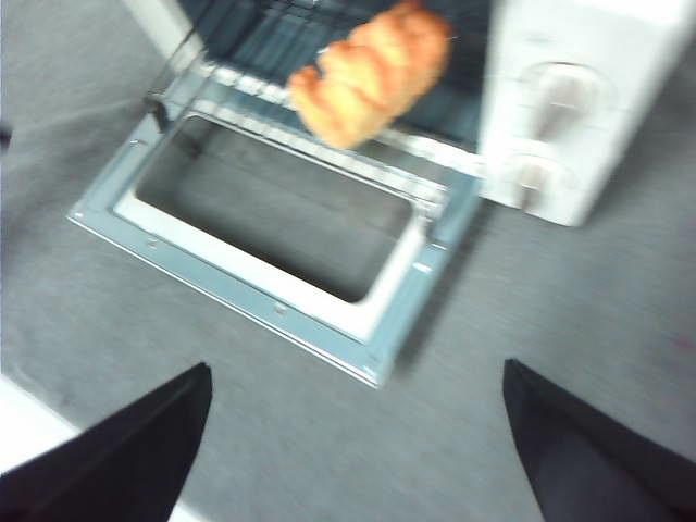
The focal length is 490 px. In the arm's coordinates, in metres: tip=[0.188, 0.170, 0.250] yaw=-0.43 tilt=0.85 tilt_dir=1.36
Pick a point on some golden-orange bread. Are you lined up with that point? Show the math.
Golden-orange bread: at (375, 71)
Spot straight below the gripper: (438, 452)
Error right in the picture ~ -0.013 m
Error up in the picture ~ 0.211 m
Picture right, in the arm's axes = (cos(yaw), sin(yaw)) = (cos(-0.43), sin(-0.43)) = (0.909, -0.417)
Picture up, in the arm's axes = (-sin(yaw), cos(yaw)) = (0.417, 0.909)
Move = error right * picture right + error up * picture up = -0.013 * (0.909, -0.417) + 0.211 * (0.417, 0.909) = (0.076, 0.197) m
Goal = tip + move = (0.188, 0.170) + (0.076, 0.197) = (0.264, 0.367) m
Distance to move = sqrt(0.076**2 + 0.197**2) = 0.211 m
Lined up (within 0.02 m)? 0.211 >= 0.02, so no
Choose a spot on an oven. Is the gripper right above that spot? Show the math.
Oven: at (327, 244)
Spot straight below the gripper: (438, 452)
Error right in the picture ~ -0.077 m
Error up in the picture ~ 0.159 m
Picture right, in the arm's axes = (cos(yaw), sin(yaw)) = (cos(-0.43), sin(-0.43)) = (0.909, -0.417)
Picture up, in the arm's axes = (-sin(yaw), cos(yaw)) = (0.417, 0.909)
Move = error right * picture right + error up * picture up = -0.077 * (0.909, -0.417) + 0.159 * (0.417, 0.909) = (-0.004, 0.177) m
Goal = tip + move = (0.188, 0.170) + (-0.004, 0.177) = (0.184, 0.347) m
Distance to move = sqrt((-0.004)**2 + 0.177**2) = 0.177 m
Lined up (within 0.02 m)? 0.177 >= 0.02, so no
